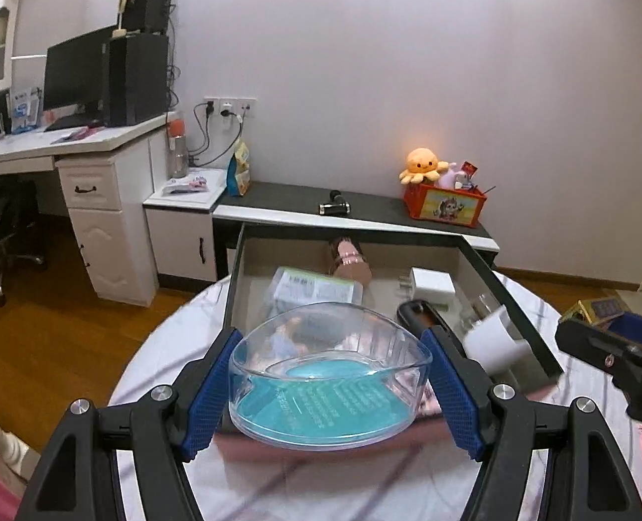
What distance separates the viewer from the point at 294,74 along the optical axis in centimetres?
112.3

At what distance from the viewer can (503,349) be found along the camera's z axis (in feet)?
0.72

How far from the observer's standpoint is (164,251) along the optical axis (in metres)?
1.18

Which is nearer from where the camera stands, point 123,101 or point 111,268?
point 123,101

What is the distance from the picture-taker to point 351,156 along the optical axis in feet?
4.34

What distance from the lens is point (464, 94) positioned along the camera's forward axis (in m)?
1.13

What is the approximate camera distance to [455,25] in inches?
37.22

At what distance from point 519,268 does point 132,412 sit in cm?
205.6

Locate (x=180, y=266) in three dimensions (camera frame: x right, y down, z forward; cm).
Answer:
(-60.8, 2.9, 122.8)

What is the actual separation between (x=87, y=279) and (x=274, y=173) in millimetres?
1101

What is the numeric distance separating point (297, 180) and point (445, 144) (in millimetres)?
719

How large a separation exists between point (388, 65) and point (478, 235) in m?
0.84

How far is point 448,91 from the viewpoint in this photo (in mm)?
1128

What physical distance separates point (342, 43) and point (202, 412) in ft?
4.44

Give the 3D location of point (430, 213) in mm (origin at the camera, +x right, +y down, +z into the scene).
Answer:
(467, -198, 1241)

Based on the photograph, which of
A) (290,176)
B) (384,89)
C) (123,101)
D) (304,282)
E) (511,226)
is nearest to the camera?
(304,282)

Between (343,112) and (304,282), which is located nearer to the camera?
(304,282)

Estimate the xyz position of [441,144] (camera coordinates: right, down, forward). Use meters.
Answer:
(0.555, -0.535, 1.273)

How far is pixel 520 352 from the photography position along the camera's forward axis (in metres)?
0.21

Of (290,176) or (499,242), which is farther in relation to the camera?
(499,242)

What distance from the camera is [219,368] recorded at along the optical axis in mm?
90

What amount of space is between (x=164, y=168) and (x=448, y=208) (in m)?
1.24

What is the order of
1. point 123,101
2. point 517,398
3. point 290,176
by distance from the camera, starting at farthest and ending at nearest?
point 290,176 > point 123,101 > point 517,398
